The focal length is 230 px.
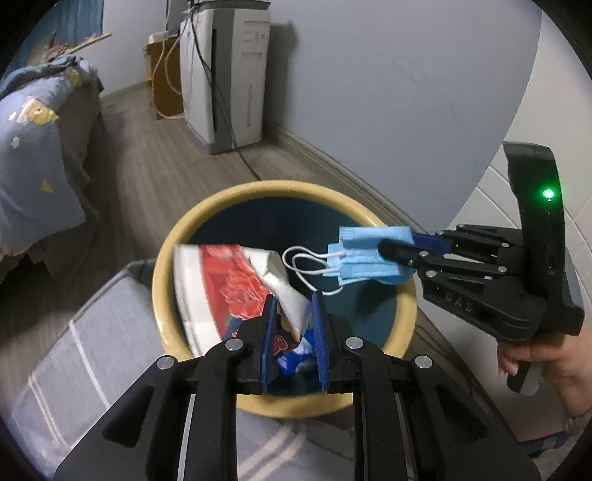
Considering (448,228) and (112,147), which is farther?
(112,147)

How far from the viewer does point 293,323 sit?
0.12 m

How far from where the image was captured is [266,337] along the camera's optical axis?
0.08 m

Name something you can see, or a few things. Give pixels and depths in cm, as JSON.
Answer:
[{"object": "crumpled red-and-white printed snack wrapper", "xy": [229, 285], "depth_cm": 12.4}]

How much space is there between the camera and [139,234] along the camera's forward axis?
1.713 feet

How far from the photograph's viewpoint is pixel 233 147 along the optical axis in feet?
2.67

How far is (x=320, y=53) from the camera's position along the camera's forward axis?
50.6cm

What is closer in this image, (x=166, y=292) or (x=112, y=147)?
(x=166, y=292)

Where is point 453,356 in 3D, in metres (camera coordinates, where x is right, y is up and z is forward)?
(0.382, -0.272, 0.405)

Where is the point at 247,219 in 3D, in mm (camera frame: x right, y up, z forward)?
(-64, 32, 290)

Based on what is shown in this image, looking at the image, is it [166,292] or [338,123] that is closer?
[166,292]

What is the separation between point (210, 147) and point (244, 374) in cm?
87.1

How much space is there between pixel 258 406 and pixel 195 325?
0.08 metres

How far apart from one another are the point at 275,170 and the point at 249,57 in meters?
0.43

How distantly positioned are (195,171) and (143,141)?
493 mm

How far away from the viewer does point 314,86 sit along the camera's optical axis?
1.977 ft

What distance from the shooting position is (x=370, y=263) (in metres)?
0.20

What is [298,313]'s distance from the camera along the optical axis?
4.77 inches
